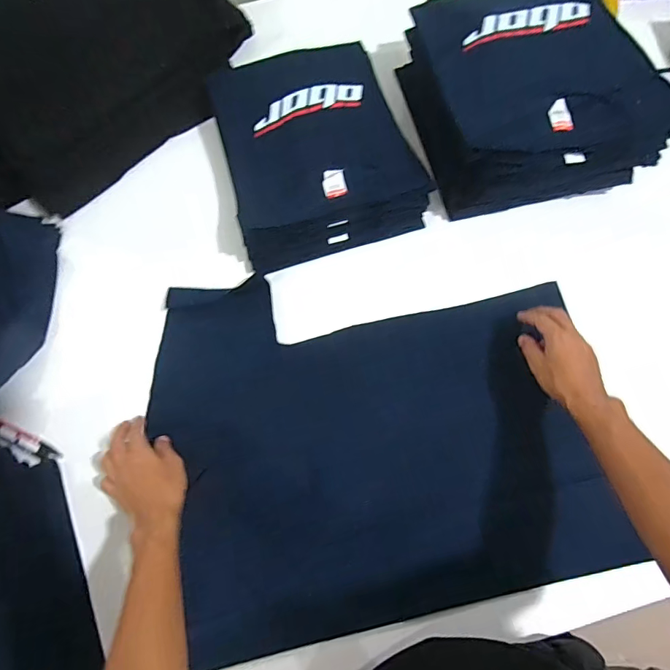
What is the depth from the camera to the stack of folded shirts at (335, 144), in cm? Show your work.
Opposite edges: (291, 52), (348, 249)
Real size across the view ≈ 34.9 cm
Apparent size = √((348 − 291)² + (249 − 52)²) = 205 px
Focal length ≈ 410 px
Distance = focal length × real size / apparent size = 410 × 34.9 / 205 = 69.8 cm
